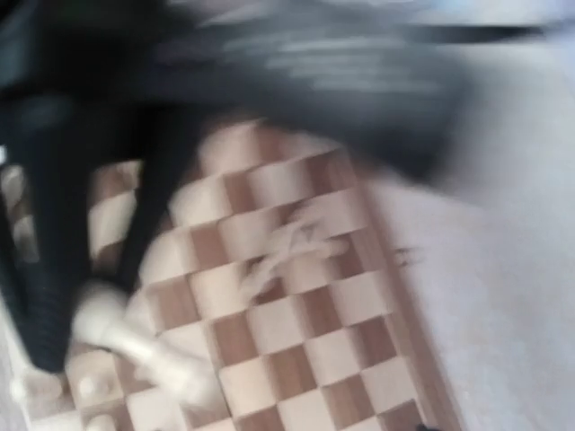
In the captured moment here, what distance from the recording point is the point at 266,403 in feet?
0.896

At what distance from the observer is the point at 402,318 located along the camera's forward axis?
1.021ft

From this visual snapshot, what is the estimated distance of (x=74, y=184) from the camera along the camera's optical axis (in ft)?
0.333

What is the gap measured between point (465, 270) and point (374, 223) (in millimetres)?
98

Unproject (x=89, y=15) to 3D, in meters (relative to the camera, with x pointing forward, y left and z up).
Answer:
(0.093, 0.043, 0.045)

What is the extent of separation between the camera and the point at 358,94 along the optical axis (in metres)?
0.068

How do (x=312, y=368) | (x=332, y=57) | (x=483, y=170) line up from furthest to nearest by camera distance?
(x=483, y=170), (x=312, y=368), (x=332, y=57)

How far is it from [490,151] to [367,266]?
0.626ft

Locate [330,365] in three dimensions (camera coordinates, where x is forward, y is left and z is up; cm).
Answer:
(28.9, -3.1, -9.8)

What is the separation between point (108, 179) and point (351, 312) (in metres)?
0.188

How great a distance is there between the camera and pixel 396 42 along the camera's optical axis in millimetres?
66

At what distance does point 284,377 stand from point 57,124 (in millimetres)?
231

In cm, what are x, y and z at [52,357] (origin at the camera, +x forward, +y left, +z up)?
(12.0, 6.6, -4.1)

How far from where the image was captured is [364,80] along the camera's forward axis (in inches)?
2.66

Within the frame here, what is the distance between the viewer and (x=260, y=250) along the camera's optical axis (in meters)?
0.306

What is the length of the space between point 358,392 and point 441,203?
0.178 meters

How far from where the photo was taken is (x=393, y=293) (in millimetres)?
316

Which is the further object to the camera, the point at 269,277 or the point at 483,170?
the point at 483,170

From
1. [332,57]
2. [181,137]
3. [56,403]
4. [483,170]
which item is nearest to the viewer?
[332,57]

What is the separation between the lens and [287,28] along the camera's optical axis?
7.2 cm

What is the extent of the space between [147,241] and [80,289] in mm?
25

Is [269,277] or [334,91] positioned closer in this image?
[334,91]

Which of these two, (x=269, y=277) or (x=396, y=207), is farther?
(x=396, y=207)
